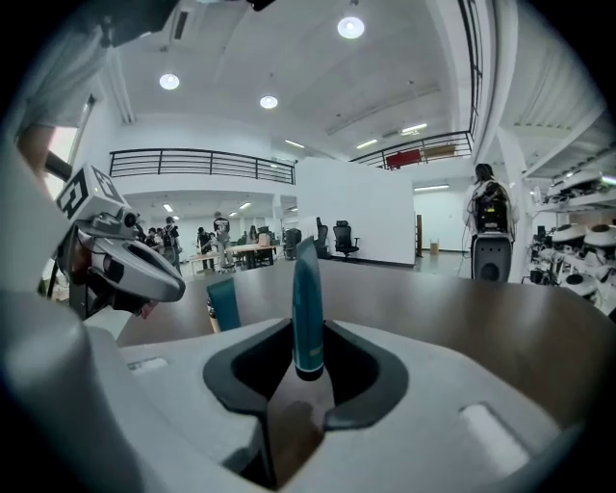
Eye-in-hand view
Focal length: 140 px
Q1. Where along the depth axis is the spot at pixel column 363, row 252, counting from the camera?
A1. It's roughly 3701 millimeters from the lens.

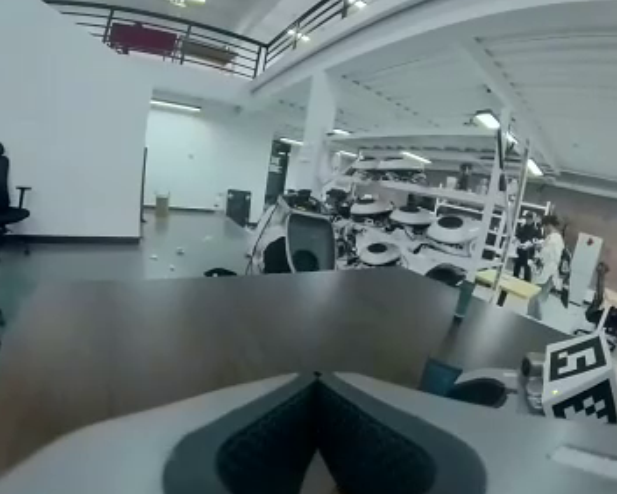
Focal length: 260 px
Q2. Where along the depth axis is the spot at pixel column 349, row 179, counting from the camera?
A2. It's roughly 2432 millimeters from the lens.

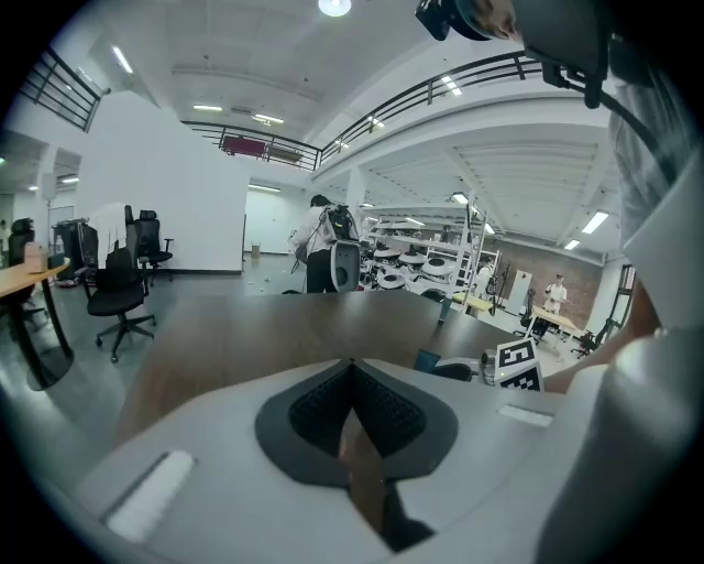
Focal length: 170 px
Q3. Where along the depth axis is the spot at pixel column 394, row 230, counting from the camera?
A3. It's roughly 2213 millimeters from the lens.

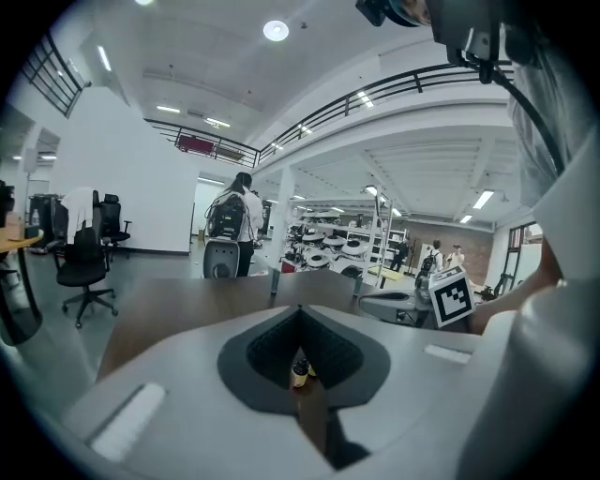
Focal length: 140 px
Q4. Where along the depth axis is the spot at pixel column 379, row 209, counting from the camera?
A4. It's roughly 1504 millimeters from the lens.

